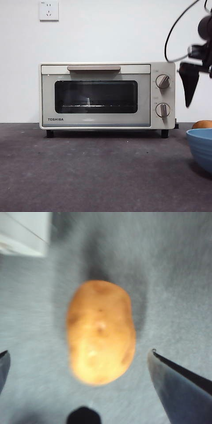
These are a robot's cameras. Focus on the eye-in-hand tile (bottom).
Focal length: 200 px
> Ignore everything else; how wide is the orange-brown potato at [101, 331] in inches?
About 2.3 inches.
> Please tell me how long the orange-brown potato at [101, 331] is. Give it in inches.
About 3.6 inches.
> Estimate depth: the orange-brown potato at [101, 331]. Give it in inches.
About 6.0 inches.
